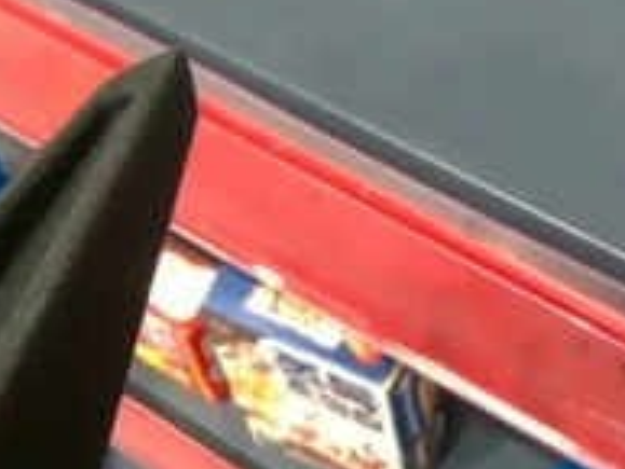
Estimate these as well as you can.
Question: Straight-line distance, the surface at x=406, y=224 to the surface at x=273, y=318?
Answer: 30.8 cm

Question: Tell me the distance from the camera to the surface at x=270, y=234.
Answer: 31.3 cm

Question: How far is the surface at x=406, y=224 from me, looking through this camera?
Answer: 27.9 cm

